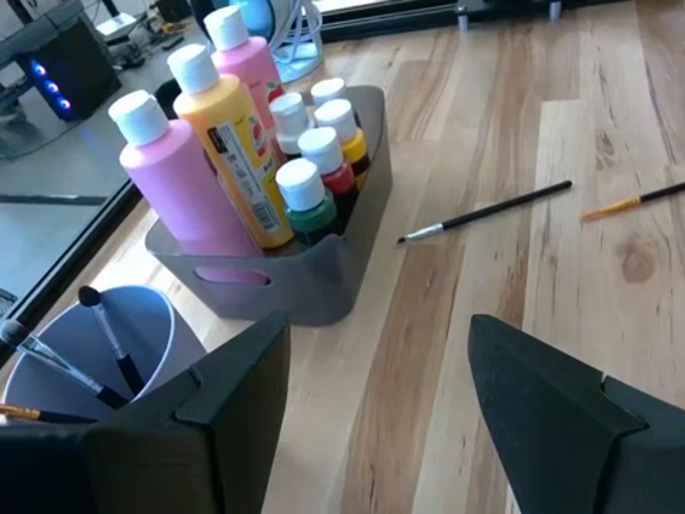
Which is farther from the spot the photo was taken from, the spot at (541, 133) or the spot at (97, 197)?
The spot at (97, 197).
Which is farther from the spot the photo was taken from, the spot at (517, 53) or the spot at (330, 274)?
The spot at (517, 53).
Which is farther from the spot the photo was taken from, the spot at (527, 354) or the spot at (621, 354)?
The spot at (621, 354).
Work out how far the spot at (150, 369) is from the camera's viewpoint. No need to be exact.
235 mm.
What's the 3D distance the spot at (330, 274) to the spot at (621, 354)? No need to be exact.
174 mm.
